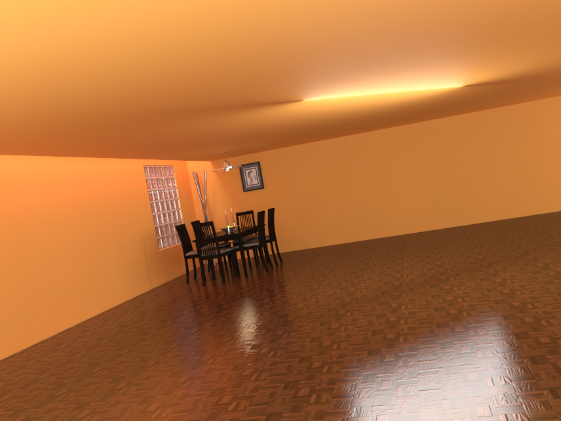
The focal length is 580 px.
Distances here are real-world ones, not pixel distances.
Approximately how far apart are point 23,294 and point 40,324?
1.20 ft

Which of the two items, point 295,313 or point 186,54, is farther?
point 295,313

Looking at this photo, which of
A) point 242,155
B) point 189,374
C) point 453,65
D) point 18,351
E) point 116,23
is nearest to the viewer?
point 116,23

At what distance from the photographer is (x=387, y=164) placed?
30.3 feet

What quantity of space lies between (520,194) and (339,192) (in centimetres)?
279

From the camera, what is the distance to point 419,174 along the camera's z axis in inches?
360

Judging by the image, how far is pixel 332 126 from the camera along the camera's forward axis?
7.29 m

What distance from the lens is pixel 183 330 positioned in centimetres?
495

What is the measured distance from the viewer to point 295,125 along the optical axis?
6472 millimetres

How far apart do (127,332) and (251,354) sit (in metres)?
1.88

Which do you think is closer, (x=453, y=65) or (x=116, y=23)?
(x=116, y=23)

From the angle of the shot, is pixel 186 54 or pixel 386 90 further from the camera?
pixel 386 90

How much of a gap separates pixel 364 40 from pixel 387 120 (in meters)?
5.05

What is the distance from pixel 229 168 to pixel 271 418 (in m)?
6.01

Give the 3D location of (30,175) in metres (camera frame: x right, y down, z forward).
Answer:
(-2.49, -0.35, 5.88)

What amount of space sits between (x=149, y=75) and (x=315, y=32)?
34.8 inches

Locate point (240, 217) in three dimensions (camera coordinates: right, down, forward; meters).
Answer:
(-0.62, 0.11, 9.13)

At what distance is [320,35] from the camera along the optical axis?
8.89 feet

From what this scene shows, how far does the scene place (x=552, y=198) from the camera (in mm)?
8736

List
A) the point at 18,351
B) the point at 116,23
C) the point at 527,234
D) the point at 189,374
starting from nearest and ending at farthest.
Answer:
the point at 116,23 → the point at 189,374 → the point at 18,351 → the point at 527,234

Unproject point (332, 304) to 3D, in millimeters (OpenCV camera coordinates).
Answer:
(445, 802, 4943)

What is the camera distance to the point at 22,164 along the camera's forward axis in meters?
5.79

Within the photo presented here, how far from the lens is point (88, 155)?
601 centimetres
